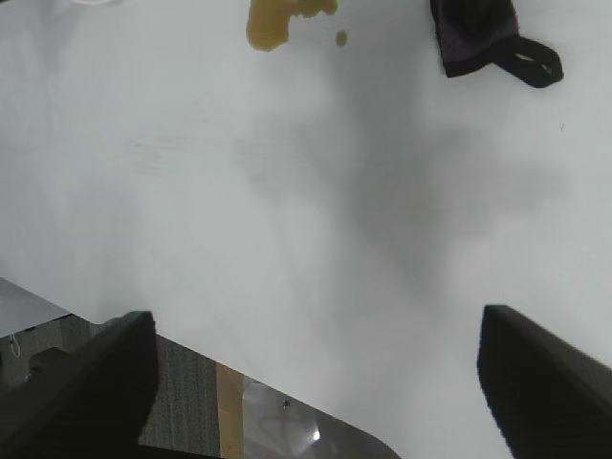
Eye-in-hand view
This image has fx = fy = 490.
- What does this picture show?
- A white tabletop seen from above, with a brown spill and a dark cloth-like item near the top edge, and dark gripper fingers at the lower corners.
- Which of the stain at column 281, row 21 or the rag at column 483, row 39 is the shorter distance from the camera?
- the rag
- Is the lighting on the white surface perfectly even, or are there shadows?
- There are soft shadows
- Check whether the distance from the camera to the spot at pixel column 295, row 267 exceeds 86 cm.
- No.
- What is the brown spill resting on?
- A white surface
